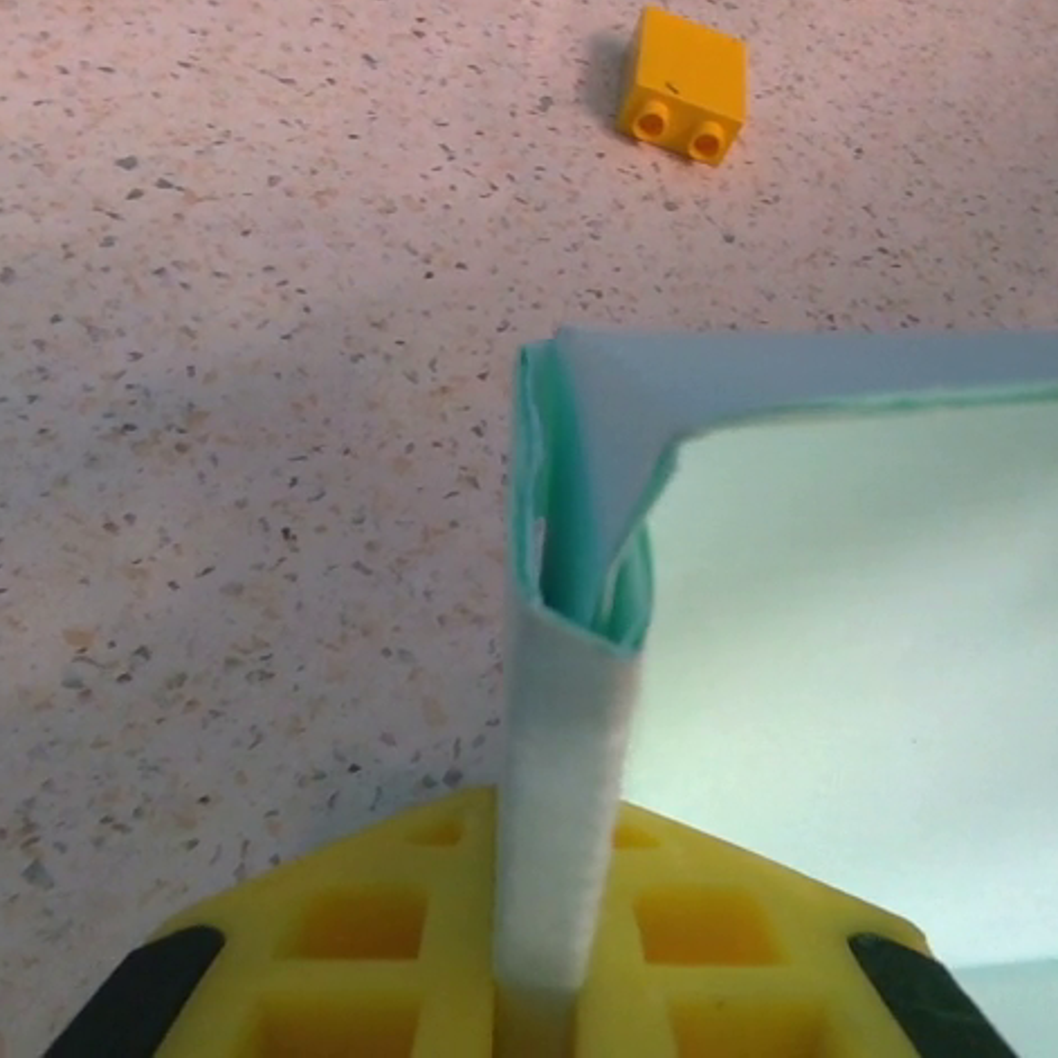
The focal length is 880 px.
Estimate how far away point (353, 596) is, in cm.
15.1
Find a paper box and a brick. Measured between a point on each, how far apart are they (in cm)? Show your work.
Paper box: at (567, 722), depth ~ 4.8 cm
Brick: at (686, 84), depth ~ 23.0 cm
Offset in the image plane ~ 13.2 cm
Depth offset = 23.0 - 4.8 = 18.2 cm
Straight-line distance = sqrt(offset in the image plane**2 + depth offset**2) = sqrt(13.2**2 + 18.2**2) = 22.5 cm
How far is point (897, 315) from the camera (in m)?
0.233
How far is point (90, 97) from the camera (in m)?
0.188
